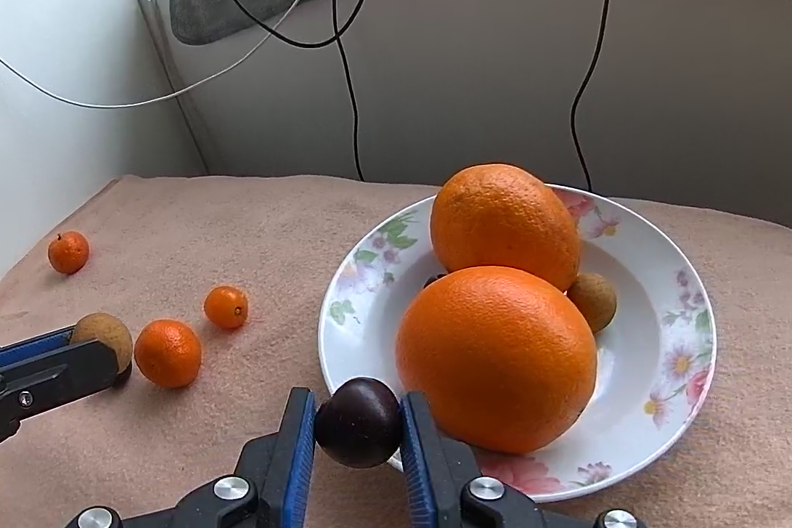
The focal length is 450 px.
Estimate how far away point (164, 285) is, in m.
0.30
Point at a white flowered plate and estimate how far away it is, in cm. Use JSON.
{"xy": [689, 331], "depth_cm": 15.2}
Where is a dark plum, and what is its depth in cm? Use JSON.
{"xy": [357, 424], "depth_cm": 10.8}
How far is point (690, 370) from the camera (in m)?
0.14
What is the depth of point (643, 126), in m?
0.33
